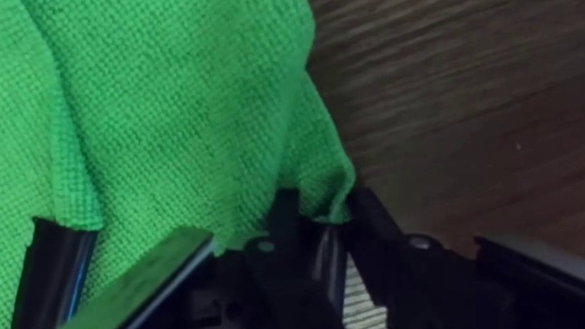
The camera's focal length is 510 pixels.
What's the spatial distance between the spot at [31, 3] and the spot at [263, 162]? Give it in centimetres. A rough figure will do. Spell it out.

eight centimetres

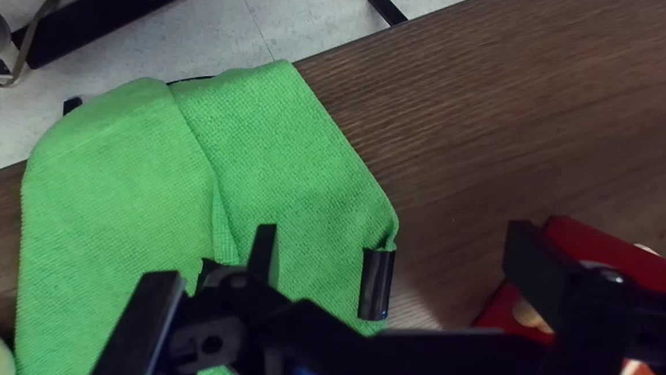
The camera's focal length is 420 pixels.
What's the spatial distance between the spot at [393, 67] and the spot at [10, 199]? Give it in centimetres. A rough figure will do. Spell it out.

twenty-two centimetres

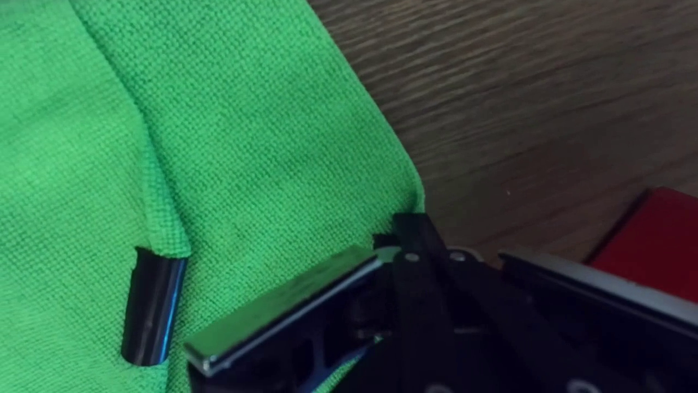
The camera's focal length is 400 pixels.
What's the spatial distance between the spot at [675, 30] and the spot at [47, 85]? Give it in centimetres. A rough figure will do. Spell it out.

twenty-five centimetres

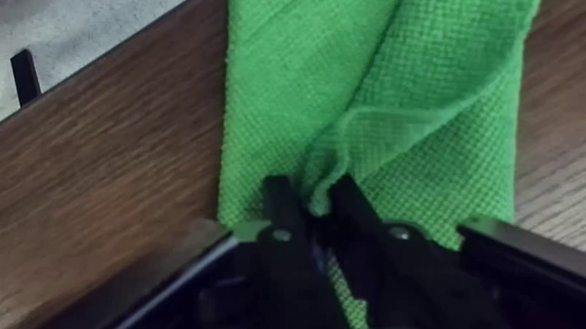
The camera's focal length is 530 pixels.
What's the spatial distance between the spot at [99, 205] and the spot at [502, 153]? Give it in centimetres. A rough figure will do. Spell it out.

thirteen centimetres

